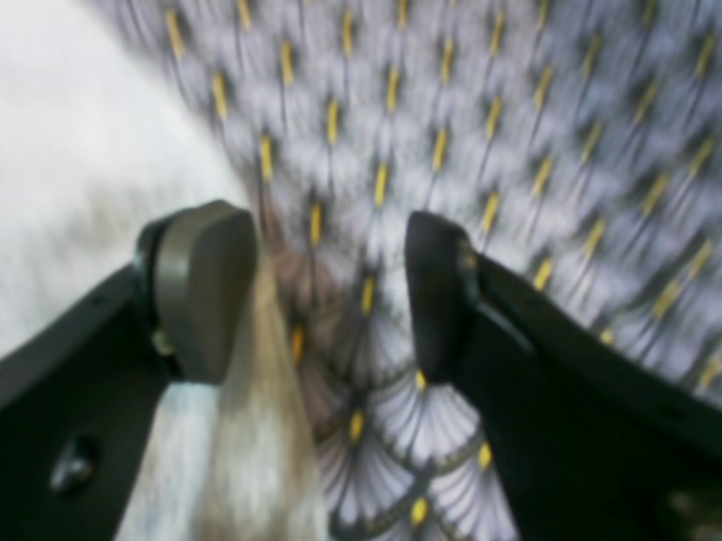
Input: Need depth of the spot at (203, 159) from the camera. (in meters) Roughly is fine.
Output: 0.12 metres.
Input: Tell me which of the spot at (147, 22) and the spot at (667, 287) sits nearer to the lens.
Output: The spot at (147, 22).
Input: Find the depth of the spot at (555, 146). (in meters) Roughly is fine.
Output: 0.15 metres.
Input: Judging from the image, how far is the spot at (590, 146) from the spot at (203, 159), in meters? Roughly is fine.
Output: 0.13 metres.
Input: Estimate how far the spot at (665, 71) lies from the spot at (667, 287) in the physical scene. (in meters) Roughly is fine.
Output: 0.09 metres.
Input: Does the gap between the lens and the spot at (485, 37) exceed 0.07 metres?
Output: Yep.
